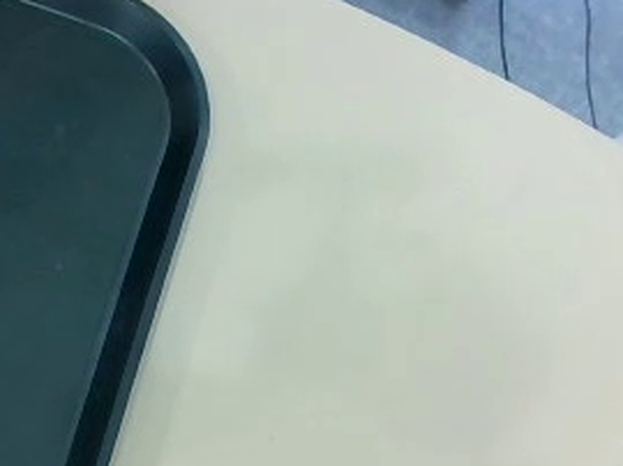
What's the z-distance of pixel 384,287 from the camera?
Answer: From the viewpoint of this photo, pixel 384,287 is 14.3 inches away.
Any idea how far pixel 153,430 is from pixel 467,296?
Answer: The segment joining pixel 153,430 and pixel 467,296 has a length of 6.2 inches.
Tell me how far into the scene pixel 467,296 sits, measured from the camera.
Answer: The estimated depth of pixel 467,296 from the camera is 14.9 inches.
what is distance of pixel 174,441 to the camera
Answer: The camera is separated from pixel 174,441 by 12.2 inches.
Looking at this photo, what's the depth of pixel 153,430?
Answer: The distance from the camera to pixel 153,430 is 12.1 inches.
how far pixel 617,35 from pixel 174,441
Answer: Pixel 617,35 and pixel 174,441 sit about 67.2 inches from each other.
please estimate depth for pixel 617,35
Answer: Along the camera's viewing axis, pixel 617,35 is 69.0 inches out.
